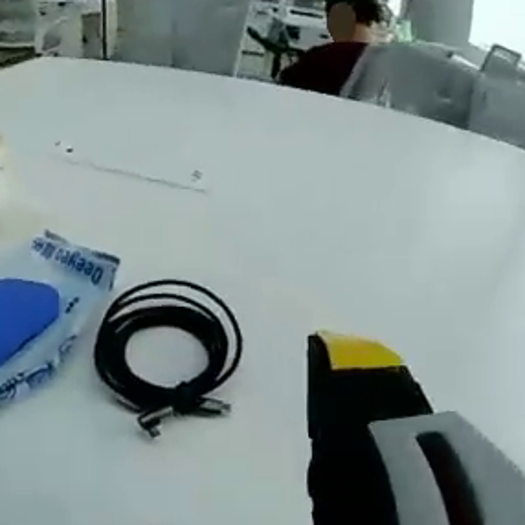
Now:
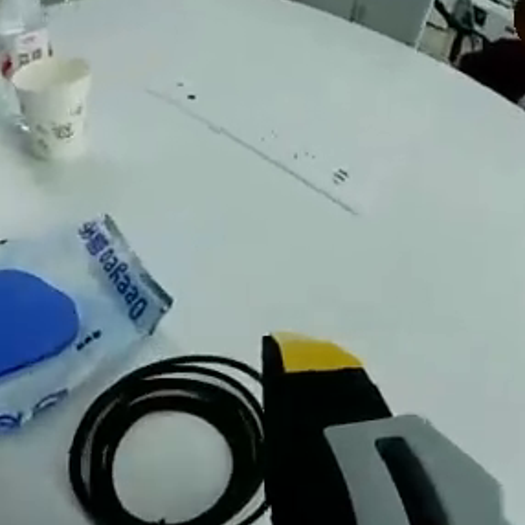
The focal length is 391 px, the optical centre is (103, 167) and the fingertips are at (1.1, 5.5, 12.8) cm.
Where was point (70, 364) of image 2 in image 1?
[67, 322]
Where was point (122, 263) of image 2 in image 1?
[74, 252]
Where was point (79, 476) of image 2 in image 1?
[109, 380]
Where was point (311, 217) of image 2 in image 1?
[185, 204]
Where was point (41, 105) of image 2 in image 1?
out of view
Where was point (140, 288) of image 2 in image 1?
[94, 262]
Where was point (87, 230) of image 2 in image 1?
[37, 244]
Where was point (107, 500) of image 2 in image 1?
[138, 385]
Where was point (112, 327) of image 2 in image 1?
[84, 292]
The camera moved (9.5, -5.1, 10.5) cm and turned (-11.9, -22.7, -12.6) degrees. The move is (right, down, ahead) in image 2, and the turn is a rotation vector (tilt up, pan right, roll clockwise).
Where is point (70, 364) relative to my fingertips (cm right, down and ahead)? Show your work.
Same point in image 1: (67, 322)
Lens distortion: significant, but it mostly cancels in the depth
Corrected for the turn = (67, 322) rotated by (11.9, 22.7, 12.6) degrees = (199, 242)
Parallax in x = 199 − 70 = 129 px
Pixels from centre = 199 − 103 = 96 px
Depth = (focal length × move right − pixels from centre × move ahead) / parallax = (391 × 9.5 − 96 × 10.5) / 129 = (3714.5 − 1008) / 129 = 2706.5 / 129 = 21.0 cm
Right of the camera ≈ -2.0 cm
Down from the camera ≈ 11.7 cm
From the fingertips = (right, down, depth) − fingertips = (-2.0, 11.7, 21.0) − (1.1, 5.5, 12.8) = (-3.1, 6.2, 8.2) cm
Between the fingers? no
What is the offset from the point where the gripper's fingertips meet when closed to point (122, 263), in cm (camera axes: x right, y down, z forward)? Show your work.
Same point in image 1: (74, 252)
Lens distortion: small
Corrected for the turn = (74, 252) rotated by (11.9, 22.7, 12.6) degrees = (222, 180)
Parallax in x = 222 − 122 = 100 px
Pixels from centre = 222 − 103 = 119 px
Depth = (focal length × move right − pixels from centre × move ahead) / parallax = (391 × 9.5 − 119 × 10.5) / 100 = (3714.5 − 1249.5) / 100 = 2465 / 100 = 24.6 cm
Right of the camera ≈ 1.2 cm
Down from the camera ≈ 6.2 cm
From the fingertips = (right, down, depth) − fingertips = (1.2, 6.2, 24.6) − (1.1, 5.5, 12.8) = (0.1, 0.7, 11.8) cm
Between the fingers? no
